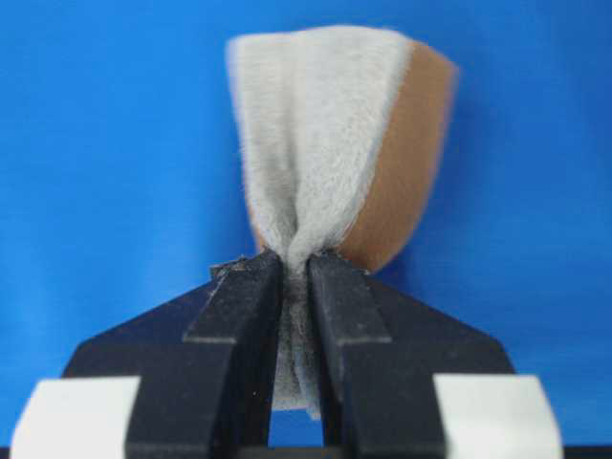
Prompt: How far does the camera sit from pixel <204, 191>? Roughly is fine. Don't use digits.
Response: one hundred ninety-two millimetres

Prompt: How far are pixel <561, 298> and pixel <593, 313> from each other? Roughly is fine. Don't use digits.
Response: ten millimetres

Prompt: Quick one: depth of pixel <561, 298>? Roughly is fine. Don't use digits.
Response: one hundred eighty-six millimetres

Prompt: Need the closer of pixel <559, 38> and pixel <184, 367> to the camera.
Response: pixel <184, 367>

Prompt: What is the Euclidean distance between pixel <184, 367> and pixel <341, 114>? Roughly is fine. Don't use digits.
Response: one hundred millimetres

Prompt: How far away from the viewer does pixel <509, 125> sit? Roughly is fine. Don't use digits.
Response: one hundred ninety-six millimetres

